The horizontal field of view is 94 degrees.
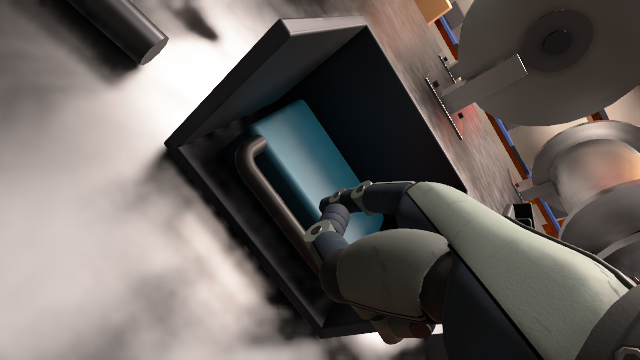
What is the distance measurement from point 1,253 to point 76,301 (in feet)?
0.124

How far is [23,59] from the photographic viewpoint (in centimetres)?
17.2

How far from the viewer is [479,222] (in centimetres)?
7.8

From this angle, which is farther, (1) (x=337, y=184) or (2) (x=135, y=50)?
(1) (x=337, y=184)

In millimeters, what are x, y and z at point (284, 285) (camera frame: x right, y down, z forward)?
(-28, 83, 236)

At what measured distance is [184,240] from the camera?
200mm

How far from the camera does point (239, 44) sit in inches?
13.07

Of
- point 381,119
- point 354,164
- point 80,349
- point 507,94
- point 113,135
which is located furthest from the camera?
point 507,94

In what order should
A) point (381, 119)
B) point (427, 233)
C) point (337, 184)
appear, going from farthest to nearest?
point (381, 119), point (337, 184), point (427, 233)

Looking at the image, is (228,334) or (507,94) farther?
(507,94)

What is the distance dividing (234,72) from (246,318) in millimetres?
162

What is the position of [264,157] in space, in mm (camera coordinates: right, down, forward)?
(-41, -17, 223)

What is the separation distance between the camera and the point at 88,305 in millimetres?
151

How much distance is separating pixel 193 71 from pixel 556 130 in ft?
12.986

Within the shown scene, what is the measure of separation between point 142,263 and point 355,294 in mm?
144

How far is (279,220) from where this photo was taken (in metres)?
0.193

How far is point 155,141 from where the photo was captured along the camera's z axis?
0.212 metres

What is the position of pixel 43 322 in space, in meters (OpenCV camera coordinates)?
(-0.126, 0.065, 0.137)

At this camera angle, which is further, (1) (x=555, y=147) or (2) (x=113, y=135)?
(1) (x=555, y=147)

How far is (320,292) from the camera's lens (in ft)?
0.848

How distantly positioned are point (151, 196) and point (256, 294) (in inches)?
3.98

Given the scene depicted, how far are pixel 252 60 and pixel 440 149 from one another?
0.640ft

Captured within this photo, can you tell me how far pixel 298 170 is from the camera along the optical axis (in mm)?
234
